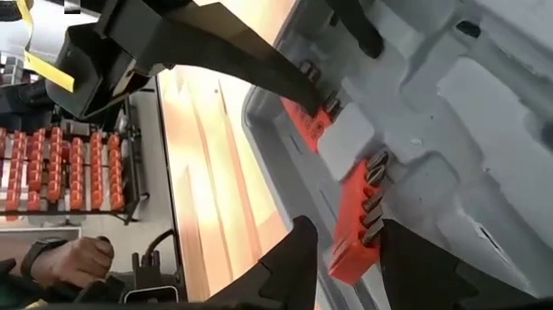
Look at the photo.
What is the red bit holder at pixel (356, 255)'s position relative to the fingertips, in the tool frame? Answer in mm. Right: 1 mm; down: 1 mm; back: 11 mm.
